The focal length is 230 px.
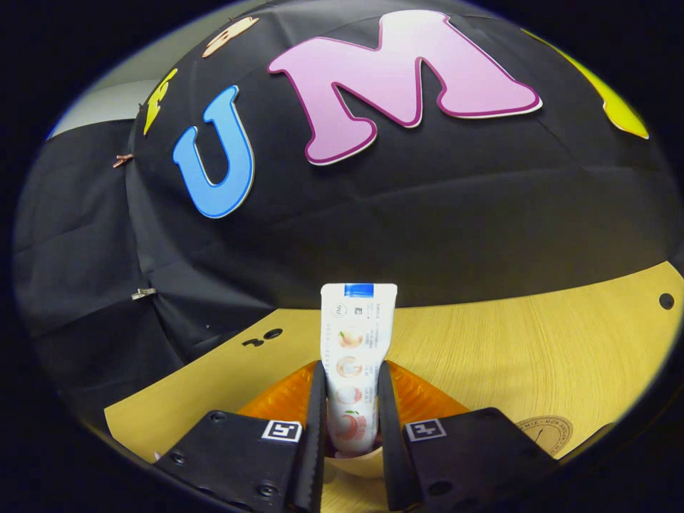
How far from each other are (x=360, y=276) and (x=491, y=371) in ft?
0.95

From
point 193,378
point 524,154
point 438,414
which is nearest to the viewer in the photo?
point 438,414

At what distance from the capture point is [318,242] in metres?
0.42

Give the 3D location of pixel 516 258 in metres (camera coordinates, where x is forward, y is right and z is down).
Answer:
(0.267, 0.259, 0.001)

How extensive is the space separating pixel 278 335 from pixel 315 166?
1.389ft

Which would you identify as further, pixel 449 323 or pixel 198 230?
pixel 198 230

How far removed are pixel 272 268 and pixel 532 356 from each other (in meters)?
0.52

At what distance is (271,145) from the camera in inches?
14.02

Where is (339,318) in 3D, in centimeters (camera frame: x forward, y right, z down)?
(12.3, -0.2, 3.9)

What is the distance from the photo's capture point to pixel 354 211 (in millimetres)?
355

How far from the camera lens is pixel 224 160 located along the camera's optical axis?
0.41 m

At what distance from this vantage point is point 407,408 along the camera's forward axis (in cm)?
7.7

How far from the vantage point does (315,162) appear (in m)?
0.34

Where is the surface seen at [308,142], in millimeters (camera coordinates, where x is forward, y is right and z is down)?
(324, -55, -209)

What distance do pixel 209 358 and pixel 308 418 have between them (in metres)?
0.60

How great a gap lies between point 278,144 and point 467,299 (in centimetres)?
44.7

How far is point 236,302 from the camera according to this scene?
0.66 meters

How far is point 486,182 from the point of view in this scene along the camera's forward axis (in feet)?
0.80

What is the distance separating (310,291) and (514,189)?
0.45m

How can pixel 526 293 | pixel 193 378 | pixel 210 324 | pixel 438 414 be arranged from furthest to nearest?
pixel 210 324 → pixel 193 378 → pixel 526 293 → pixel 438 414

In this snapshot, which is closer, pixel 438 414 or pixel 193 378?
pixel 438 414

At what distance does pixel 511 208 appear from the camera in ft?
0.79
